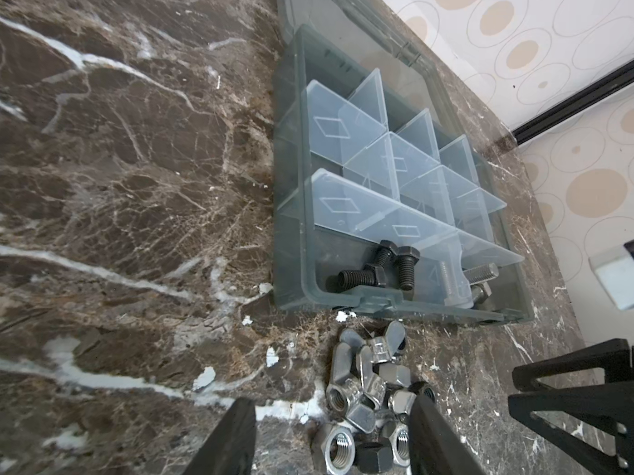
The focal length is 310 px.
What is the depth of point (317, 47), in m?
0.244
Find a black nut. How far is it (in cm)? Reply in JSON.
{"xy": [374, 453], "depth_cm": 18.6}
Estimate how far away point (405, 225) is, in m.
0.244
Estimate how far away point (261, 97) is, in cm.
24.7
